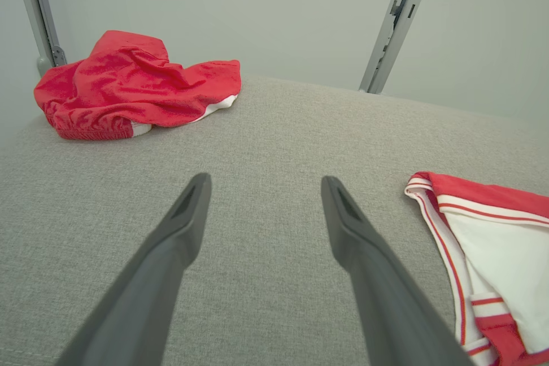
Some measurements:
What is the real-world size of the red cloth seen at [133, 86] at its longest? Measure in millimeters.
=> 272 millimeters, roughly.
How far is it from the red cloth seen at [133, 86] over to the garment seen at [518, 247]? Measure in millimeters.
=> It's about 434 millimeters.
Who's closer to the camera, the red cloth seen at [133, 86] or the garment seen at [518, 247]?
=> It's the garment.
